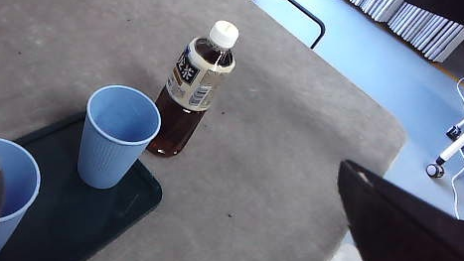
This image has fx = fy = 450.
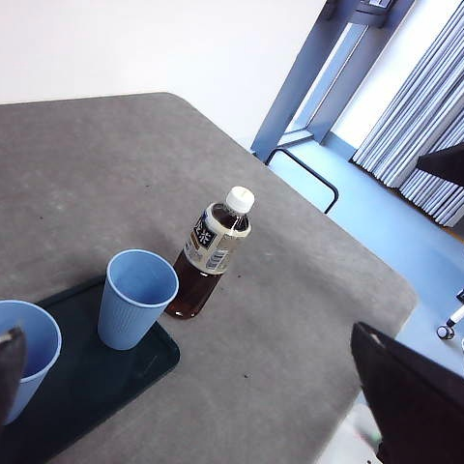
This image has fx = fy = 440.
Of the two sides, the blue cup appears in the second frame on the left.
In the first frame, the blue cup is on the left.
